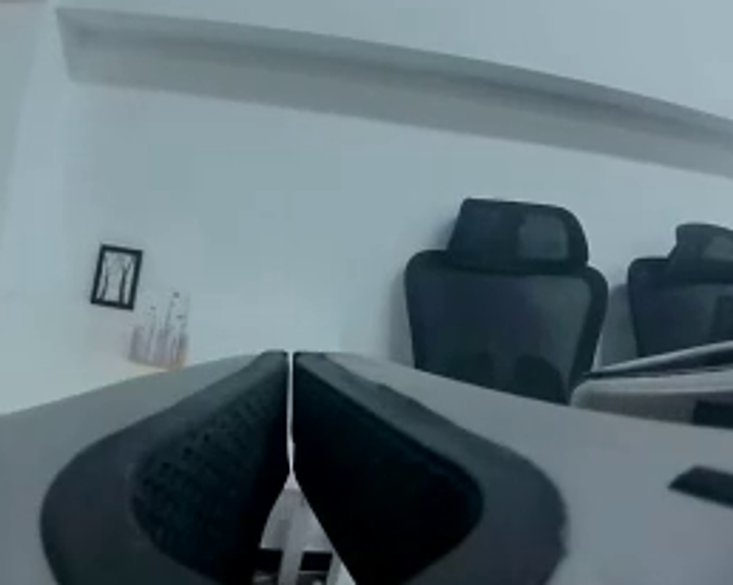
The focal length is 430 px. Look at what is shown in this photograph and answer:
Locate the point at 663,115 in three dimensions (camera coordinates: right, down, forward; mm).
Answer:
(975, -489, 1202)

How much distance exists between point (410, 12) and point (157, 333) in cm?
88.7

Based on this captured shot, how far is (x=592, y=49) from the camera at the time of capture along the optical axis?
990 mm

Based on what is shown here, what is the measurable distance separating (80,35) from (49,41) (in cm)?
14.3

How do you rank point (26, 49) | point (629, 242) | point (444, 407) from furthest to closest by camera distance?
point (629, 242)
point (26, 49)
point (444, 407)

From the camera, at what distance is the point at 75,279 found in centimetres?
97.0

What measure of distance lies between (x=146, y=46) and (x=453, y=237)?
0.936m

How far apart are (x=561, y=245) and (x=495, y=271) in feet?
0.583

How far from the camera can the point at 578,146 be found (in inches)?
47.35

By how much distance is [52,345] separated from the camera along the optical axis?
2.267 ft

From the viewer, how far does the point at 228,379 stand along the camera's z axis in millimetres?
108

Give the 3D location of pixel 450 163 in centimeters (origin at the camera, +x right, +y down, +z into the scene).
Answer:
(23.2, -33.4, 112.2)

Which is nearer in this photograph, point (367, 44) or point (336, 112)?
point (367, 44)

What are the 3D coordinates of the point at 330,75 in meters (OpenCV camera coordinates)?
(-0.080, -0.553, 1.006)

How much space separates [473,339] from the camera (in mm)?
1092

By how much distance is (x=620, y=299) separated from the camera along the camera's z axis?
132.7 centimetres

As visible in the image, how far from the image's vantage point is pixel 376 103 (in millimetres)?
1047

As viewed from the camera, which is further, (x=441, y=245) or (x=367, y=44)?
(x=441, y=245)

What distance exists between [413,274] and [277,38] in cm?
66.8

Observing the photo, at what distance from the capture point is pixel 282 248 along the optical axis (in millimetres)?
1070

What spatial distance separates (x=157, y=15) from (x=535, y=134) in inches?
41.93

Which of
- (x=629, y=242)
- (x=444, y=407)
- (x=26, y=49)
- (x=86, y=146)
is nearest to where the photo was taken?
(x=444, y=407)
